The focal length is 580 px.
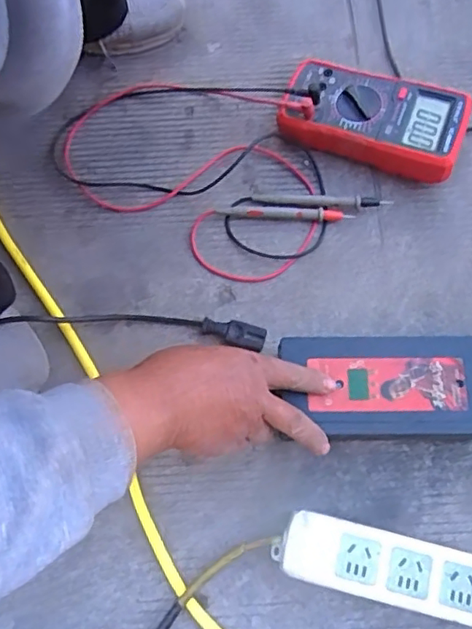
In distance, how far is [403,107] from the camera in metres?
0.557

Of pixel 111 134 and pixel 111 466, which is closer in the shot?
pixel 111 466

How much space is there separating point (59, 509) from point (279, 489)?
246mm

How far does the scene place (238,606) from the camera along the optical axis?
1.574 feet

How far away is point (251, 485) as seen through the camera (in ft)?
1.653

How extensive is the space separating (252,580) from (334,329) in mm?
228

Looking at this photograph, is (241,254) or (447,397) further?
(241,254)

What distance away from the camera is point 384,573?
0.453m

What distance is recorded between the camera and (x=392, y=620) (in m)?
0.470

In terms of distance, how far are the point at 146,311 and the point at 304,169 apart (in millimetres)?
216

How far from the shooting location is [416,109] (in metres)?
0.556

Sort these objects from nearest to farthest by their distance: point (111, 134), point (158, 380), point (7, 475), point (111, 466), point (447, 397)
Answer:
point (7, 475) → point (111, 466) → point (158, 380) → point (447, 397) → point (111, 134)

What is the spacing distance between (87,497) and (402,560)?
10.83 inches

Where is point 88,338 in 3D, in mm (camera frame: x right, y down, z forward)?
(-137, 22, 546)

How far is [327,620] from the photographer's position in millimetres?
472

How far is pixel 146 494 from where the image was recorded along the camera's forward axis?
0.502 meters

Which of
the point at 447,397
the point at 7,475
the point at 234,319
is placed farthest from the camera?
the point at 234,319

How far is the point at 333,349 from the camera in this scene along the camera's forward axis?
48.3 cm

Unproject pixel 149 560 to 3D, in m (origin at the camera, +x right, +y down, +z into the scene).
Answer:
(-0.072, 0.206, 0.491)

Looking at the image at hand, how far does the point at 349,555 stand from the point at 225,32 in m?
0.551

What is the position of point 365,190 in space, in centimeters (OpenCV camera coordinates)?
(13.1, -12.6, 58.0)

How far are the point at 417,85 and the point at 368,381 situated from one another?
307 millimetres
